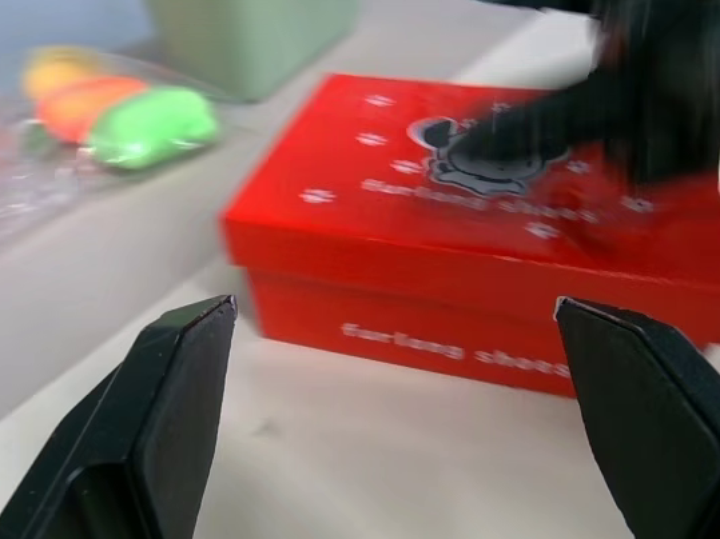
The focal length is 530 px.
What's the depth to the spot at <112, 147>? Approx. 13.6 in.
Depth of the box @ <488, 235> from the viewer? Approx. 7.5 in.
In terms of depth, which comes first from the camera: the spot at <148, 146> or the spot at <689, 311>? The spot at <689, 311>.
